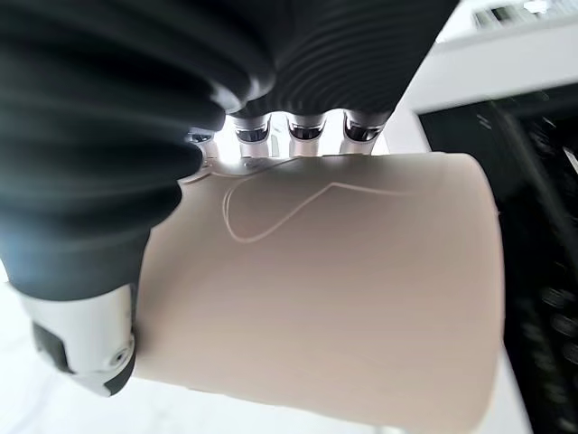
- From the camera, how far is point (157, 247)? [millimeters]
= 102
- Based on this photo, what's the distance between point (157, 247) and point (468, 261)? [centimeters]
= 10.0
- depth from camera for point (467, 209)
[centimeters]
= 8.6
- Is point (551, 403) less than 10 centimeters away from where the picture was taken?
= no
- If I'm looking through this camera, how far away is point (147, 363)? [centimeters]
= 10.2
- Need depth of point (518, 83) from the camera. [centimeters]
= 36.9
